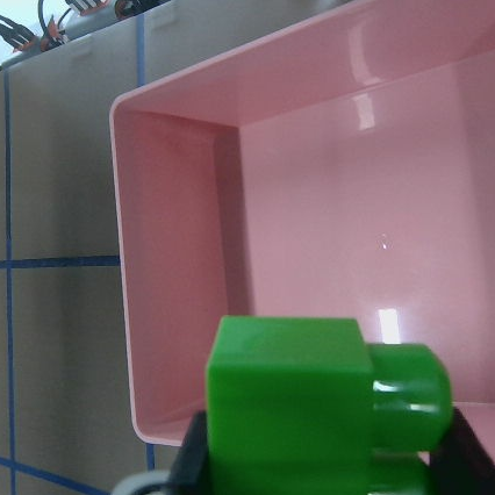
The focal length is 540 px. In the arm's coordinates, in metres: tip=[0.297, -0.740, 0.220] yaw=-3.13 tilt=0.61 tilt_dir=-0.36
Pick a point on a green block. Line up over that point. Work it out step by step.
Green block: pixel (311, 409)
Where the gripper would land: (324, 435)
Offset right in the image: about 0.016 m, ignoring height (the point only appears left of the landing spot because of the viewpoint)
Offset up in the image: about 0.015 m
Image right, in the arm's axes = (cos(yaw), sin(yaw)) = (cos(-3.13), sin(-3.13)) = (-1.000, -0.012)
Image up, in the arm's axes = (-sin(yaw), cos(yaw)) = (0.012, -1.000)
Move = offset right * image right + offset up * image up = 0.016 * (-1.000, -0.012) + 0.015 * (0.012, -1.000) = (-0.016, -0.015) m
New position = tip + move = (0.297, -0.740) + (-0.016, -0.015) = (0.281, -0.755) m
Distance to move = sqrt((-0.016)^2 + (-0.015)^2) = 0.022 m
Lined up to begin with (within 0.02 m)? 0.022 >= 0.02, so no
